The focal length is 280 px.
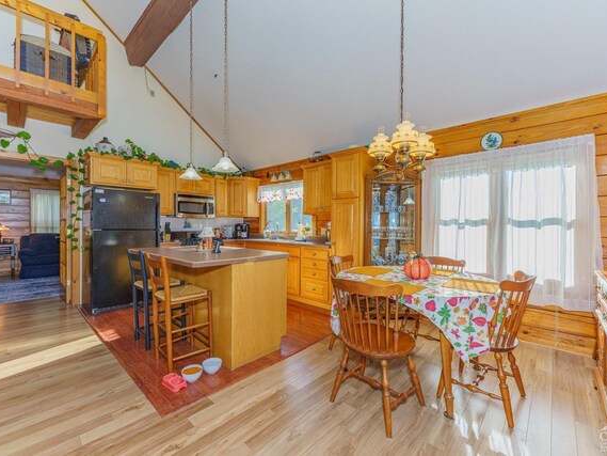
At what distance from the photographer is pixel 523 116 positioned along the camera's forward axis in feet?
10.0

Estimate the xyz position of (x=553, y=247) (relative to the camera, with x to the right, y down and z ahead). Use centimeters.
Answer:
(251, 19, 288)

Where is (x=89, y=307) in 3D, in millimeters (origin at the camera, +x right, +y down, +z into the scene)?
(-3076, 1130, 3945)

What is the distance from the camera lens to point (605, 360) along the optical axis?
2.07 meters

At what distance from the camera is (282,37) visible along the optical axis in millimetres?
3323

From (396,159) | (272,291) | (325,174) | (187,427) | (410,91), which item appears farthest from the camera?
(325,174)

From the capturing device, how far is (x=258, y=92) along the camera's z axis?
4247 millimetres

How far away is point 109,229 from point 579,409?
5.08 meters

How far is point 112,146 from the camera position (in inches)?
162

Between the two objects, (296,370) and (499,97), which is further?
(499,97)

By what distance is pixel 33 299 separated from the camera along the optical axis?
440 centimetres

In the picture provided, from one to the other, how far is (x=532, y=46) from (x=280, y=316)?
3.34 m

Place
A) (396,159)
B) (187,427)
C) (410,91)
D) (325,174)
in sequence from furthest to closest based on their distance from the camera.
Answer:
(325,174), (410,91), (396,159), (187,427)

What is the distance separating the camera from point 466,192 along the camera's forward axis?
3375 millimetres

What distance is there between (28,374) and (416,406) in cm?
308

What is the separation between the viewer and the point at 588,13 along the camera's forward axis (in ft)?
7.19

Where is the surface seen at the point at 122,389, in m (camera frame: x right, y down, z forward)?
(-1.38, 1.22, 2.09)

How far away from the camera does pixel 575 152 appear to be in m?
2.75

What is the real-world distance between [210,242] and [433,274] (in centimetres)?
222

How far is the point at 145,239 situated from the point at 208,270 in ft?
6.96

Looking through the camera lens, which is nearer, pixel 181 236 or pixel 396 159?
pixel 396 159

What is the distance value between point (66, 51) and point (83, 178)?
170 cm

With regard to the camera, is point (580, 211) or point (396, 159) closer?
point (396, 159)
